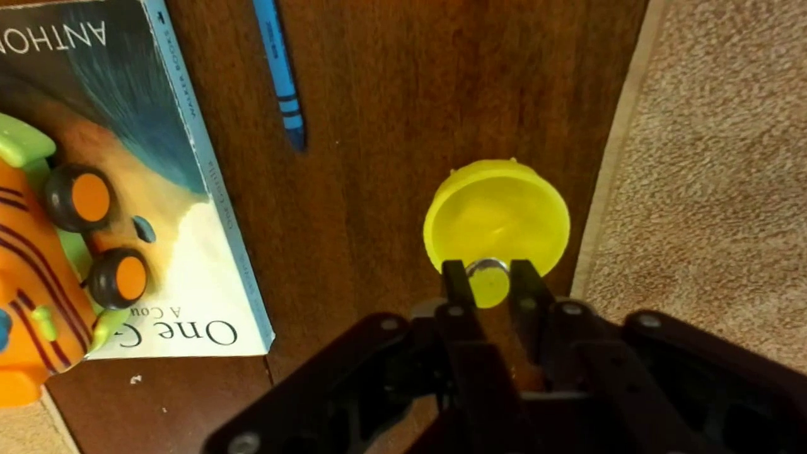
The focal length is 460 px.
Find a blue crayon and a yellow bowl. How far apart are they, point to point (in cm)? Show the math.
Blue crayon: pixel (280, 75), depth ~ 18.7 cm
Yellow bowl: pixel (504, 215), depth ~ 19.4 cm
Offset across the image ~ 10.8 cm
Depth offset = 19.4 - 18.7 = 0.7 cm
Distance = sqrt(offset across the image**2 + depth offset**2) = sqrt(10.8**2 + 0.7**2) = 10.8 cm
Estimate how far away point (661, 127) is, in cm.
19.5
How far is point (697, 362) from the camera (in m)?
0.10
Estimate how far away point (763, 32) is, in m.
0.17
